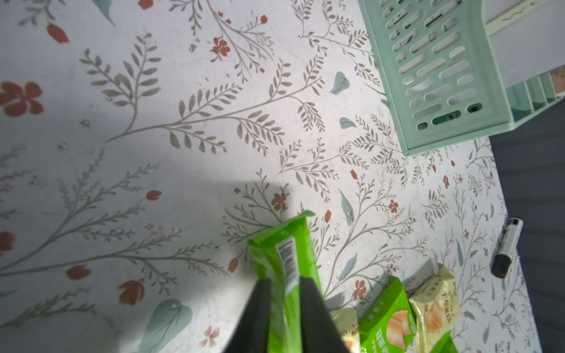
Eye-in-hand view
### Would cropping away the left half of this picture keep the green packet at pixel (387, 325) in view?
Yes

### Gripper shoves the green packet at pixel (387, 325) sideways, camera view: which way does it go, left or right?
Right

